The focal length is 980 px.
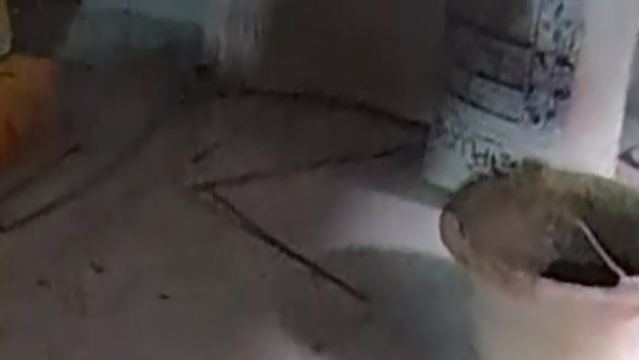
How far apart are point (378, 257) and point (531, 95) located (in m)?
0.281

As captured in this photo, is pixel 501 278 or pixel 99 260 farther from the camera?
pixel 99 260

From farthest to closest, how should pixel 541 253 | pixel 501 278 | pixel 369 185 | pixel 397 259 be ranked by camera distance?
pixel 369 185
pixel 397 259
pixel 541 253
pixel 501 278

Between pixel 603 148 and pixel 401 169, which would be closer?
pixel 603 148

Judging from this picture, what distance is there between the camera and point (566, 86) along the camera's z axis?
4.097 feet

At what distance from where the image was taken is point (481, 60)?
135.9cm

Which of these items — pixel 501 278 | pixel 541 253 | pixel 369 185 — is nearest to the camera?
pixel 501 278

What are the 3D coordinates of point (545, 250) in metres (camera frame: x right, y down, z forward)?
(0.256, 0.080, 1.123)

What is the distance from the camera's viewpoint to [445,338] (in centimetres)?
124.8

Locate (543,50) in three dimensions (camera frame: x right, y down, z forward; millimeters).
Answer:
(279, -162, 1242)

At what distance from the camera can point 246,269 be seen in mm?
1198

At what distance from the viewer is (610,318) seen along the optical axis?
3.132 feet

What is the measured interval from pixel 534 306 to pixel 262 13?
3.286ft

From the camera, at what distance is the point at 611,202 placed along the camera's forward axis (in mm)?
1083

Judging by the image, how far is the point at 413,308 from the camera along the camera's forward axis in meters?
1.244

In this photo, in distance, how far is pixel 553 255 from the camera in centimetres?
112.2

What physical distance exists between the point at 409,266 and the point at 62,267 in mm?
430

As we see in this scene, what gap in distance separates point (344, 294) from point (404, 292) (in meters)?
0.077

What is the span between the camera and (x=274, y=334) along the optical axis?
1.115 meters

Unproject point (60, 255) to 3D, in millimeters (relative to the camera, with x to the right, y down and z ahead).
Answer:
(-307, 89, 1140)

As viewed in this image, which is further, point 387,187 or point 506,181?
point 387,187

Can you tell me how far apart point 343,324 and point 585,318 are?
1.199 feet

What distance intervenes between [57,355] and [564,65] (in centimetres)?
70.2
